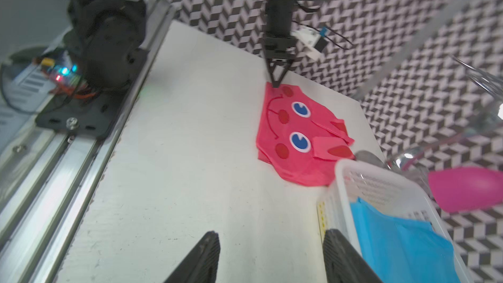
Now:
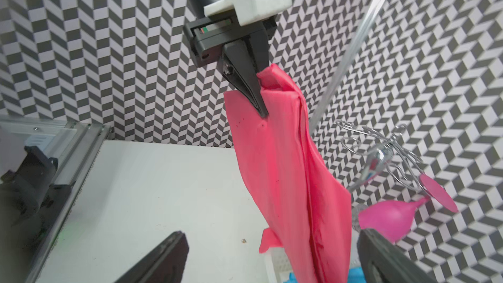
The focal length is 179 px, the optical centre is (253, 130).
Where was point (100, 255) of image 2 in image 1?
[174, 120]
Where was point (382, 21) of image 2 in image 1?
out of view
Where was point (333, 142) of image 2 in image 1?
[407, 98]
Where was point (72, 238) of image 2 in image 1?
[150, 98]
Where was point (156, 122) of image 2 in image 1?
[224, 16]
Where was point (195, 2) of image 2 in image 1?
moved
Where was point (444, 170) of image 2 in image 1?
out of view
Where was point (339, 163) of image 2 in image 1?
[405, 123]
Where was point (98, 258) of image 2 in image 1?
[172, 122]
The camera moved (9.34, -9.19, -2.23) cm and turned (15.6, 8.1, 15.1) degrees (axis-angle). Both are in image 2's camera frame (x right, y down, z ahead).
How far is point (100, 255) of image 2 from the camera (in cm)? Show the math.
In image 1: (174, 120)
Lens distortion: small, but non-square pixels can throw off triangulation
Depth ≈ 31.1 cm
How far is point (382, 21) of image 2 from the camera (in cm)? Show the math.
In image 1: out of view, so can't triangulate
Depth ≈ 59.1 cm
